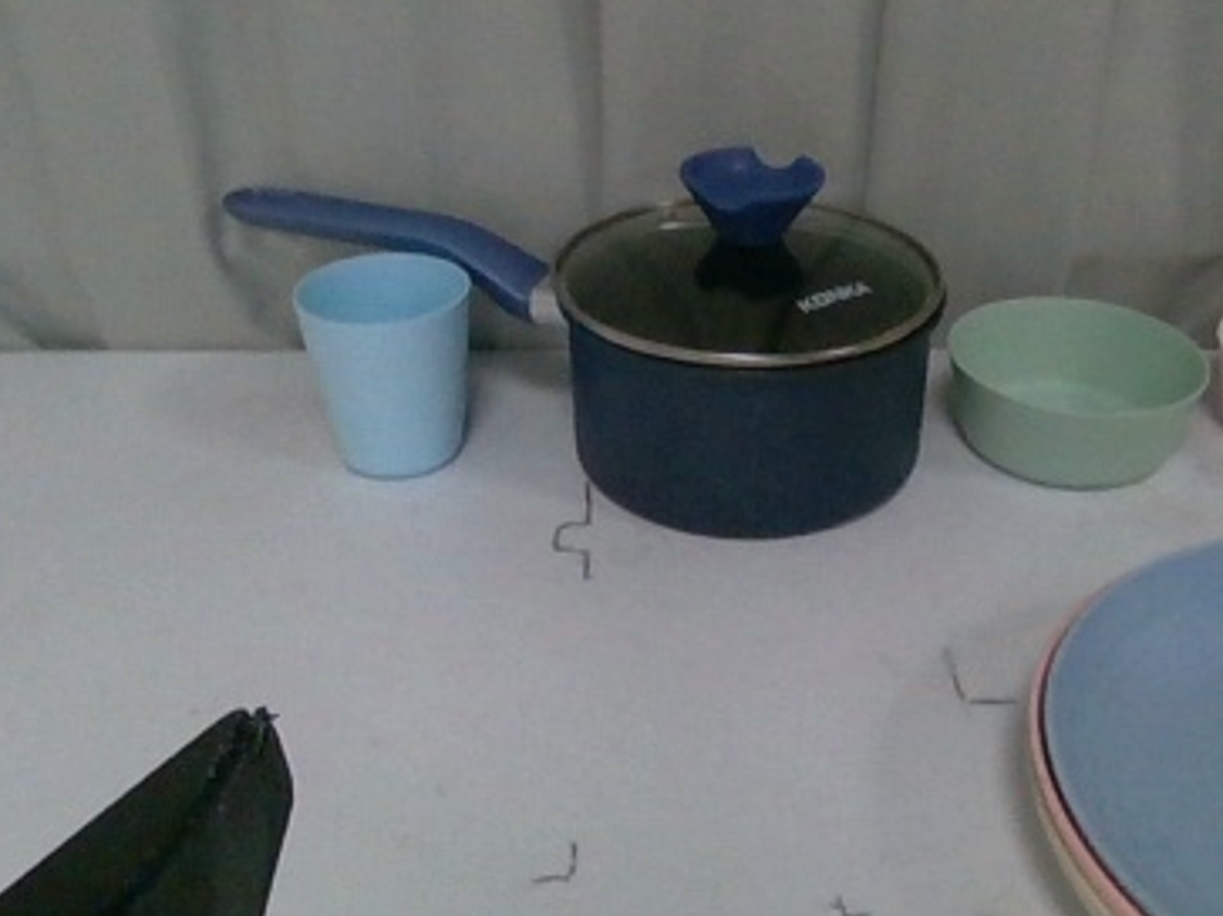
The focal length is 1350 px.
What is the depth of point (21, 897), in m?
0.077
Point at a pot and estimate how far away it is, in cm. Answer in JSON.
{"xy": [665, 301], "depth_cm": 55.3}
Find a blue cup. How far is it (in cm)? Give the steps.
Location: (382, 318)
Opposite edges: (382, 254), (382, 476)
Span in pixels = 476 − 254 = 222 px
Real span ≈ 10.1 cm
Distance = focal length × real span ÷ span in pixels = 1350 × 10.1 ÷ 222 = 61.4 cm
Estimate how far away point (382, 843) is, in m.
0.426
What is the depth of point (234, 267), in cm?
66.9
